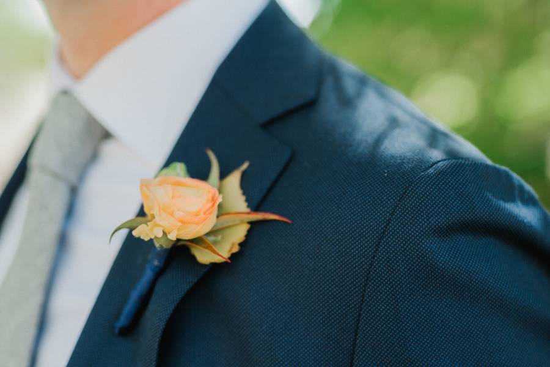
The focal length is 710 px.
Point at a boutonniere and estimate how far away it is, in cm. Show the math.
Position in the image: (189, 221)
Edges: (116, 325), (248, 164)
Size in the image = √((248 - 116)² + (325 - 164)²) = 208 px
Real size ≈ 10.5 cm
Depth = focal length · real size / size in the image = 710 · 10.5 / 208 = 35.8 cm
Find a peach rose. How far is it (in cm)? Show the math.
Position in the image: (178, 207)
Edges: (145, 211), (219, 202)
Size in the image = √((219 - 145)² + (211 - 202)²) = 75 px
Real size ≈ 3.7 cm
Depth = focal length · real size / size in the image = 710 · 3.7 / 75 = 35.0 cm
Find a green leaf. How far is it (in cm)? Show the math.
Position in the image: (244, 219)
Edges: (216, 221), (289, 219)
Size in the image = √((289 - 216)² + (221 - 219)²) = 73 px
Real size ≈ 3.8 cm
Depth = focal length · real size / size in the image = 710 · 3.8 / 73 = 37.0 cm
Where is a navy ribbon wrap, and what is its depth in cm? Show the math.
Position in the image: (142, 289)
Edges: (118, 334), (164, 248)
Size in the image = √((164 - 118)² + (334 - 248)²) = 98 px
Real size ≈ 5.1 cm
Depth = focal length · real size / size in the image = 710 · 5.1 / 98 = 36.9 cm
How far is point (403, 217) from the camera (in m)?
0.34
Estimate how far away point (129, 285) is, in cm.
37.8
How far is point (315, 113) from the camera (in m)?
0.40
